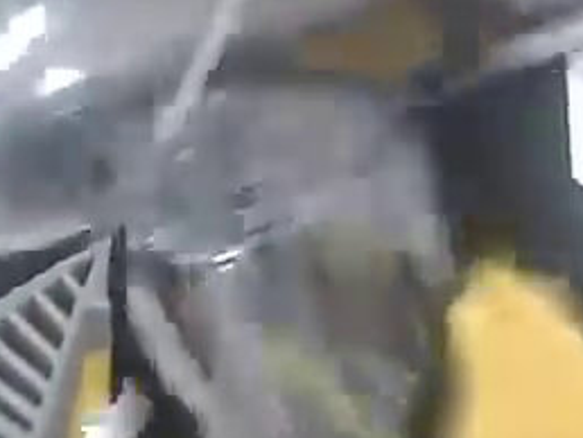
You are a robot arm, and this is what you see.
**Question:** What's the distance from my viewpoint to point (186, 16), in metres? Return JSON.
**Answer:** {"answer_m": 0.12}

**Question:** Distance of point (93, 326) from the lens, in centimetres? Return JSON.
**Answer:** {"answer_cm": 12}

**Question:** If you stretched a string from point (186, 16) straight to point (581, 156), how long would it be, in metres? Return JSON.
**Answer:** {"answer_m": 0.07}

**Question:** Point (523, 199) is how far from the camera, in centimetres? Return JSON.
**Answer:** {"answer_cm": 17}

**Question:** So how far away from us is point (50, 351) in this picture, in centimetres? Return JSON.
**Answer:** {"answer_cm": 11}

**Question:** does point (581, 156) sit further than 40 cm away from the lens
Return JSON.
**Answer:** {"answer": false}

